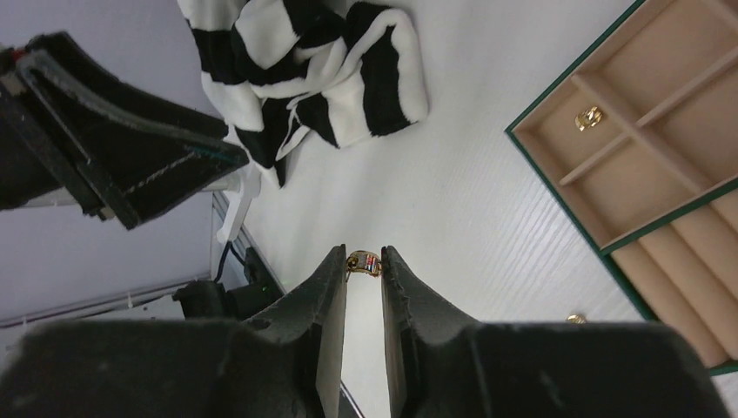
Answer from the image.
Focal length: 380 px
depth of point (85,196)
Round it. 22 centimeters
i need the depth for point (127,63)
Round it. 59 centimeters
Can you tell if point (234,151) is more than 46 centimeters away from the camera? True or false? false
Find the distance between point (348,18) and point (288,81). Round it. 8 centimeters
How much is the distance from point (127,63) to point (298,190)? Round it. 37 centimeters
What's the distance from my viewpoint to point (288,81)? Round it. 36 centimeters
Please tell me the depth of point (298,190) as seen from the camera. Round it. 50 centimeters
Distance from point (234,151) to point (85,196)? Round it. 9 centimeters
